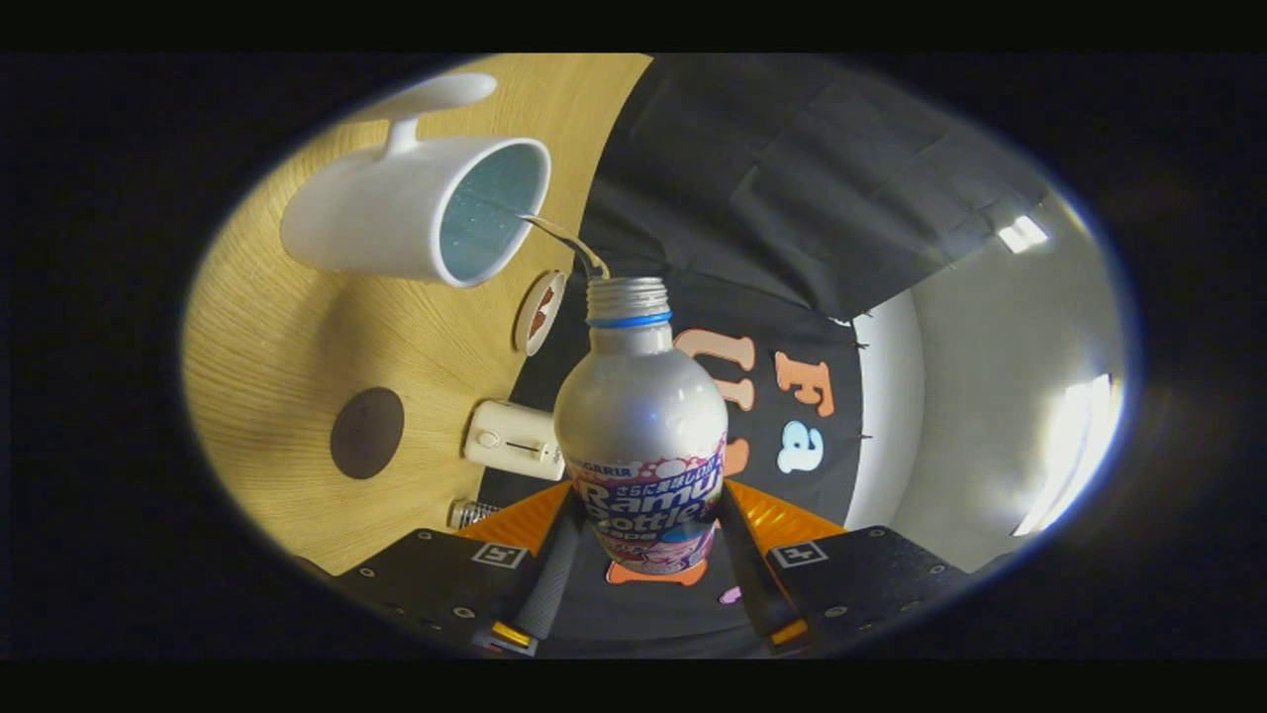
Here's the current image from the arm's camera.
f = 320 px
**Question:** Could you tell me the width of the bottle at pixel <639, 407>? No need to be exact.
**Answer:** Roughly 6 cm.

